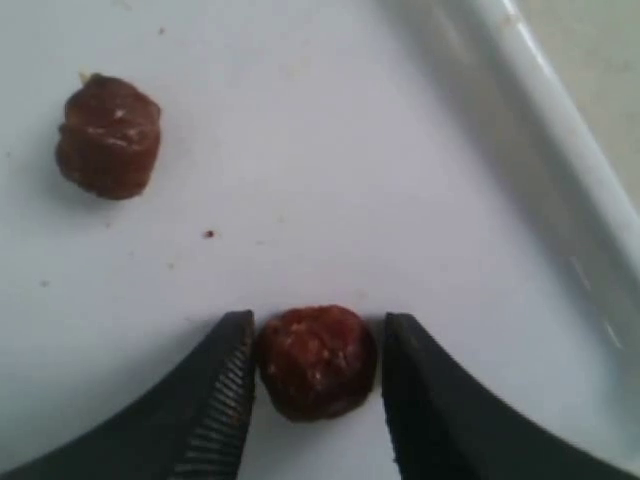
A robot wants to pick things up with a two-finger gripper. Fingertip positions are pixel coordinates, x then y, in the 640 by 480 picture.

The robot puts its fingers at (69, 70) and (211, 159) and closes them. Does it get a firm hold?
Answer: Yes

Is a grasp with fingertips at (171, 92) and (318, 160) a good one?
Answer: No

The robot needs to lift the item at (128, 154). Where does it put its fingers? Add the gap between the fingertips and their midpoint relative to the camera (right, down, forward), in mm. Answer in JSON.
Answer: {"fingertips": [[41, 90], [215, 183]], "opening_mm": 41, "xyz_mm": [-41, -17, 108]}

